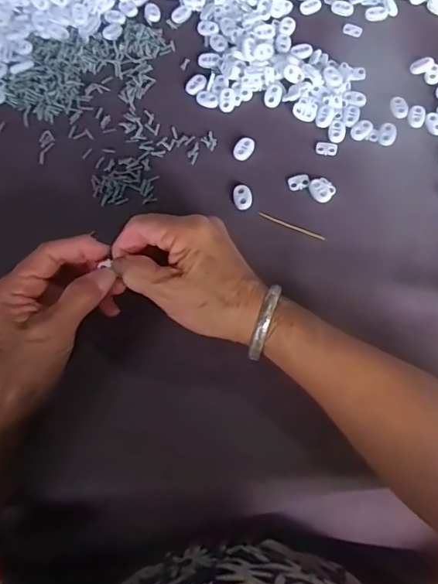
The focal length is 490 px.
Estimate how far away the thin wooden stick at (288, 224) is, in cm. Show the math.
Edges: (258, 214), (325, 240)
Physical span ≈ 6.1 cm
Span in pixels = √((325 − 258)² + (240 − 214)²) = 72 px
Depth = focal length × physical span ÷ span in pixels = 490 × 6.1 ÷ 72 = 41.5 cm
